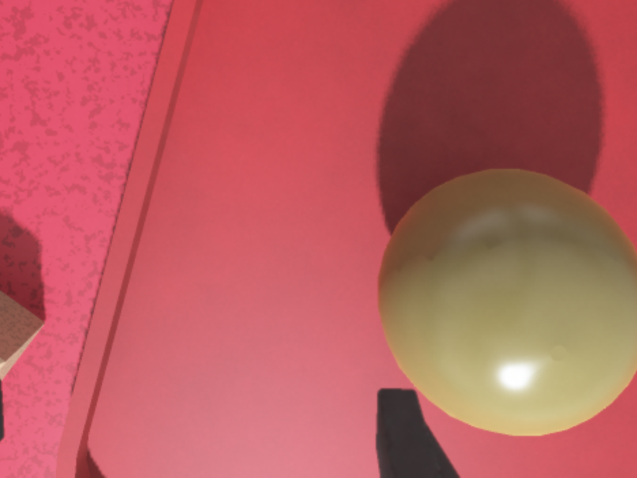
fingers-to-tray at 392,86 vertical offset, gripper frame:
2 inches up.
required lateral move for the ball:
Right.
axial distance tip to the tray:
4 inches.
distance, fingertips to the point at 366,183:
4 inches.
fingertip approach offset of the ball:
1 inch.
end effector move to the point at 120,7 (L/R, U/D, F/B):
2 inches left, then 3 inches up, then 4 inches forward.
